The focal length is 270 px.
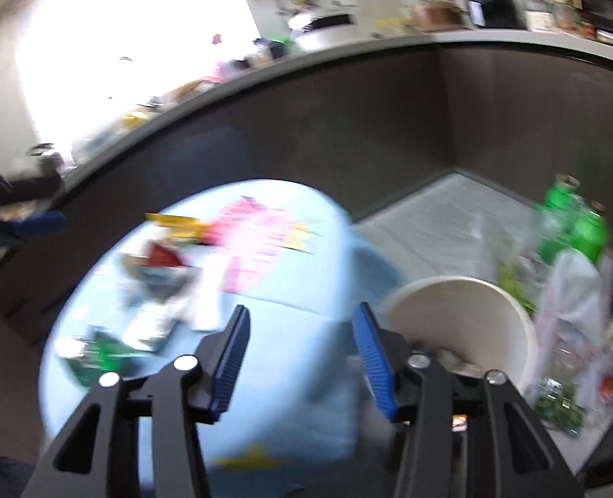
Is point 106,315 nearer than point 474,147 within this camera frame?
Yes

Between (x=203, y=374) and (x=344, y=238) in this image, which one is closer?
(x=203, y=374)

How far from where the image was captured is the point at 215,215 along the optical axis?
448 mm

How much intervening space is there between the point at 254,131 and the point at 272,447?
957 mm

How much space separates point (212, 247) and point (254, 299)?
147 millimetres

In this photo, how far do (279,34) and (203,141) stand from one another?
91.5cm

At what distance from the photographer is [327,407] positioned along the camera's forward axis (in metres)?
0.185

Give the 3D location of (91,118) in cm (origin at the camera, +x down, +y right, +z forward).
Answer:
(-73.5, -122.5, 104.4)

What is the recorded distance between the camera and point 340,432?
0.599 ft

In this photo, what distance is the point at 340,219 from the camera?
1.057 feet

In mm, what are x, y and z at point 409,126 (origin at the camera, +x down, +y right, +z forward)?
(-574, 484, 1117)

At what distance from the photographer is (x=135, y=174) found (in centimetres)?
81.5

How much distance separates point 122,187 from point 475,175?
1.649 metres

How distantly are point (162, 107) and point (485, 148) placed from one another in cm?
165.8

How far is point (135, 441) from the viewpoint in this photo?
0.051 m

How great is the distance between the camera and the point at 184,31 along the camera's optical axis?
0.988 meters

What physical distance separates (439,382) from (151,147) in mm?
1016

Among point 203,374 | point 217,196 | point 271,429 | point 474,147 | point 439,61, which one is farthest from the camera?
point 474,147

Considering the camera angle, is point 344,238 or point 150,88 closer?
point 344,238

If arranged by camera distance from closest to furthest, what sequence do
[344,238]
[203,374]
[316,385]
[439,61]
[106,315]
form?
[203,374] < [316,385] < [344,238] < [106,315] < [439,61]

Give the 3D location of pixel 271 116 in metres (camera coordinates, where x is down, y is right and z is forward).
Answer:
(-0.483, -0.127, 0.902)

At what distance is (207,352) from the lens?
0.261ft

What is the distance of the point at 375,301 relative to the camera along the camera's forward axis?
0.289 metres
